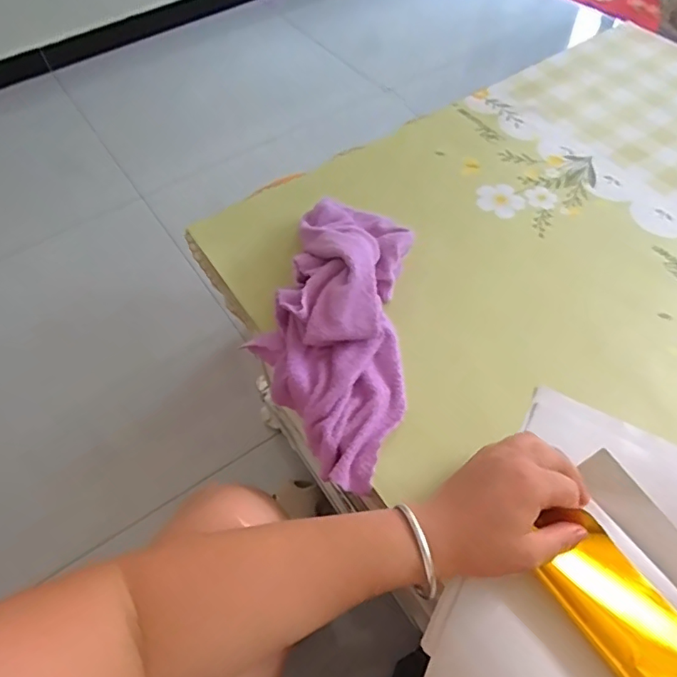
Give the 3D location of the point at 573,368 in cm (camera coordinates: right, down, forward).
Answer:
(23.0, 2.9, 52.2)

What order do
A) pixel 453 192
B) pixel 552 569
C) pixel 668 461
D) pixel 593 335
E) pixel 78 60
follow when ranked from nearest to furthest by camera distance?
1. pixel 552 569
2. pixel 668 461
3. pixel 593 335
4. pixel 453 192
5. pixel 78 60

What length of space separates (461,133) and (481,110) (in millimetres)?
59

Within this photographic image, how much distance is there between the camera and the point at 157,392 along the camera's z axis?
1176 mm

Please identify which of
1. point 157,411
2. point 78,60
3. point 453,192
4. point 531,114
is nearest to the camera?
point 453,192

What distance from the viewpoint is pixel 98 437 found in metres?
1.194

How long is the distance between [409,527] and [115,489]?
116.7 centimetres

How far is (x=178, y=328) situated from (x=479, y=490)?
86.9cm

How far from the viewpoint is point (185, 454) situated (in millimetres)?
1352

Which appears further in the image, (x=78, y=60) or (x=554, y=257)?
(x=78, y=60)

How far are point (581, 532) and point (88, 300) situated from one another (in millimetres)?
942

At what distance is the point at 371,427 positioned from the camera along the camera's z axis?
1.505ft

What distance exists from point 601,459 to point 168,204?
1.264m

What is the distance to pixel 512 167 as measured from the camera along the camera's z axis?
2.177 feet

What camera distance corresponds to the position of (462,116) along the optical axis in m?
0.729

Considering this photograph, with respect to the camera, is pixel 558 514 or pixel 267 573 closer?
pixel 267 573

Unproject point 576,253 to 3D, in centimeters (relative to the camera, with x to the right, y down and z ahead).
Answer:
(25.8, -9.2, 57.6)

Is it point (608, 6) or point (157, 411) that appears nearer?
point (157, 411)

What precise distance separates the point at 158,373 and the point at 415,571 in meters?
0.901

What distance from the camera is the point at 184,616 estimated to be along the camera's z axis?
1.071ft

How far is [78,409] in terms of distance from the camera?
3.762 feet

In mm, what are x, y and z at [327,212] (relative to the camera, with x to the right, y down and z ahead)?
(-12, -136, 575)

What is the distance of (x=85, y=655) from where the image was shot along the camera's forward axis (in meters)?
0.284
